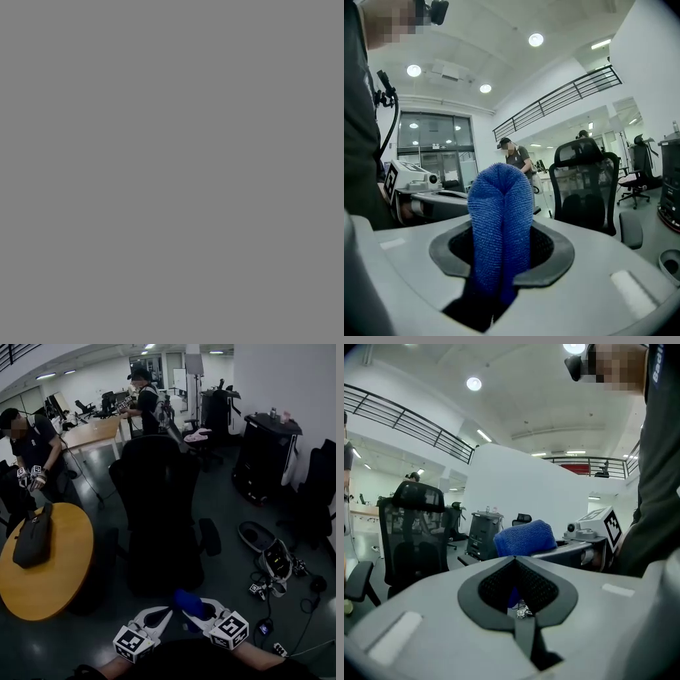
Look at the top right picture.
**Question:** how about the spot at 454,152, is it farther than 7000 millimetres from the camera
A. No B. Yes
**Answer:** A

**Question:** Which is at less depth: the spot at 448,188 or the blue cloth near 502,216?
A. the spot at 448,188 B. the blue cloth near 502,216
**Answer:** B

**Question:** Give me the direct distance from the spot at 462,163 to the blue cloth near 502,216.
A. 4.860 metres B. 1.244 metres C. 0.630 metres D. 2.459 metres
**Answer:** A

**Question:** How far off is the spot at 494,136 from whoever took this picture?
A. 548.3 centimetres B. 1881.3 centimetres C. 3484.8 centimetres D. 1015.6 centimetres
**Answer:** A

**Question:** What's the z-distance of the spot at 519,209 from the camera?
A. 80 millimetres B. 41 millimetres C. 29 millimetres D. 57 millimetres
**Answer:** A

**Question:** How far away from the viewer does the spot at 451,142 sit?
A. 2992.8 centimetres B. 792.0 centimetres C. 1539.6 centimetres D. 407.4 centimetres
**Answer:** D

